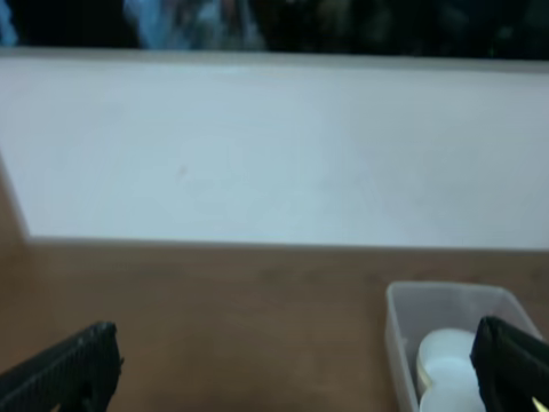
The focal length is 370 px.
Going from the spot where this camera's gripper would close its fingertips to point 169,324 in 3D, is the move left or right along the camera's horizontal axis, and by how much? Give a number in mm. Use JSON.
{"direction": "left", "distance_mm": 172}

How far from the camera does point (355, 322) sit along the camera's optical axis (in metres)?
0.609

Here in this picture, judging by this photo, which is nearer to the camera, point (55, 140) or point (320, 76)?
point (320, 76)

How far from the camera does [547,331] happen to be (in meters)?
0.585

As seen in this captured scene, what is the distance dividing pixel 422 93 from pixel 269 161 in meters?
0.294

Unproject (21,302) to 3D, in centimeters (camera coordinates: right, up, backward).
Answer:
(-43.7, -16.7, -65.3)

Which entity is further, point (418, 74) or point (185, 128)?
point (185, 128)

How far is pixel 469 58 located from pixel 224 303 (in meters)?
0.588

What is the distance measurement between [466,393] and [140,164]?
0.639 m

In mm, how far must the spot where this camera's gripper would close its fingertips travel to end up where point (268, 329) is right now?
530

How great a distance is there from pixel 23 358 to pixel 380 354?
0.527 meters

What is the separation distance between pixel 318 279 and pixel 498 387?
634mm

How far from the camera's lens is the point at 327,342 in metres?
0.572

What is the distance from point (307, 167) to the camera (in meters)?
0.700

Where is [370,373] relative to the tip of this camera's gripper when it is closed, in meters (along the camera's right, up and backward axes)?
(0.134, -0.205, -0.428)

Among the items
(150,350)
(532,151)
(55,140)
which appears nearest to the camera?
(150,350)

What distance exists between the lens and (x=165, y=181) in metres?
0.733

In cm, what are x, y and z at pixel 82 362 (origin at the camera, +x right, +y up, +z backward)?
(-4.4, -3.6, -8.7)

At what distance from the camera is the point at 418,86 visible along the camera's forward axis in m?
0.617

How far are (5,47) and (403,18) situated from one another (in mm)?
667

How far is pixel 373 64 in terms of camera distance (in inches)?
23.92

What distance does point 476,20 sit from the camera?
1.909 ft

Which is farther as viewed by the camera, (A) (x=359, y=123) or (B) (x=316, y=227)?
(B) (x=316, y=227)

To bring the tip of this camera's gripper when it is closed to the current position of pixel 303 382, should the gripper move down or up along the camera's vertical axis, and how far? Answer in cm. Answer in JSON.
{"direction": "down", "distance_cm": 21.2}

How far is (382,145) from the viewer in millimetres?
669

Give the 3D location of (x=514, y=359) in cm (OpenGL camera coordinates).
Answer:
(4.8, -3.1, -7.2)

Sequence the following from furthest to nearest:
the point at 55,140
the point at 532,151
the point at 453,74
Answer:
the point at 55,140, the point at 532,151, the point at 453,74
